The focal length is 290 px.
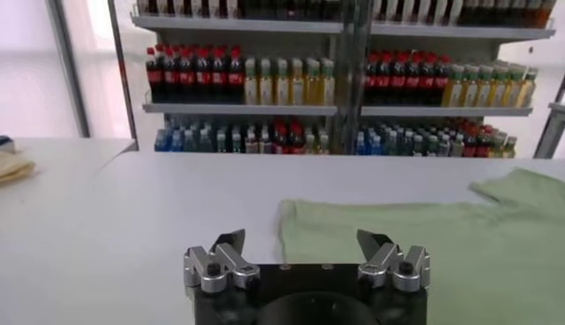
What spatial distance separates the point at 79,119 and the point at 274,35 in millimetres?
1296

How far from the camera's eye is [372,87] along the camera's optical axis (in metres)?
1.332

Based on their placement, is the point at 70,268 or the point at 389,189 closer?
the point at 70,268

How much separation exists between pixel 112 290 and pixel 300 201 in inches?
9.96

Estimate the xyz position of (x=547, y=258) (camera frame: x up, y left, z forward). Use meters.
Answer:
(-0.113, -0.320, 0.350)

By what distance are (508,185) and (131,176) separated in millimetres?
646

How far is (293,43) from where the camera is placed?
4.815 feet

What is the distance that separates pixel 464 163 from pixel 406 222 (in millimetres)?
277

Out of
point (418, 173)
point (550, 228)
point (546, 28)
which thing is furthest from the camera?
point (546, 28)

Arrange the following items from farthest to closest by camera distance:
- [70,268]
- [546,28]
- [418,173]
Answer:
[546,28], [418,173], [70,268]

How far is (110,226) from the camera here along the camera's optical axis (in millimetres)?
358

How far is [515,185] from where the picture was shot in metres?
0.501

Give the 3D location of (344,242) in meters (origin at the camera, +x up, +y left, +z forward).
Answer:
(-0.095, -0.073, 0.357)

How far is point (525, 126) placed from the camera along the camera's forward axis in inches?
75.38

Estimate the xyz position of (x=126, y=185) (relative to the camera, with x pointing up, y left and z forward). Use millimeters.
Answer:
(-32, 248, 451)

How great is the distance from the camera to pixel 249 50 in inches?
57.65

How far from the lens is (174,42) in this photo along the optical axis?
4.693 ft

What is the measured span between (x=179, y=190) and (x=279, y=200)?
0.505ft

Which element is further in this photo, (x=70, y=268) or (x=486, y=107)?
(x=486, y=107)

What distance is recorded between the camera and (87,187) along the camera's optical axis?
0.440 meters

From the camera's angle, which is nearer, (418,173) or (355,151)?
(418,173)

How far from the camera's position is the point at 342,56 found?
49.29 inches

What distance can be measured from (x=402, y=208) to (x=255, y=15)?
1.073m
